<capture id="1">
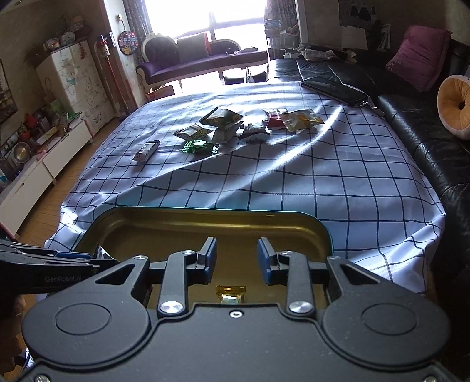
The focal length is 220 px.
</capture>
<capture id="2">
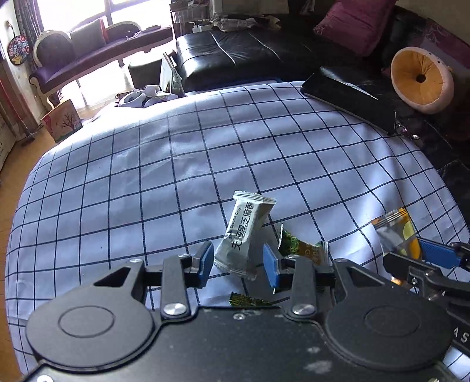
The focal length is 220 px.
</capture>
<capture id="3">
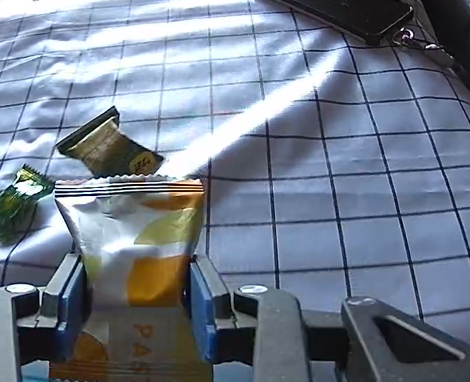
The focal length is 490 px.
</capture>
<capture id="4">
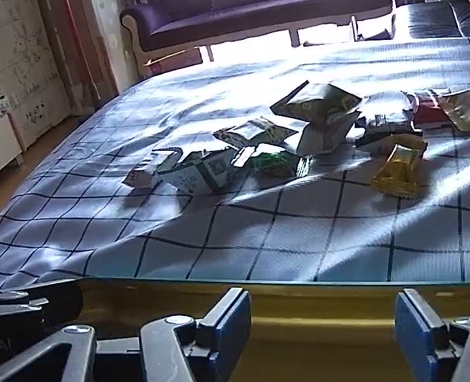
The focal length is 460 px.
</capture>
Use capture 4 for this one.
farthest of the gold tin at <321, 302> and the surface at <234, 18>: The surface at <234, 18>.
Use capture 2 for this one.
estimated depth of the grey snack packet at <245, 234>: 17.0 centimetres.
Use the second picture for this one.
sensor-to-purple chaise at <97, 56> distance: 151.8 centimetres.
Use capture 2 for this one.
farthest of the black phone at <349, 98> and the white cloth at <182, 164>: The black phone.
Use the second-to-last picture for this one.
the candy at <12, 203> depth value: 31.4 centimetres.
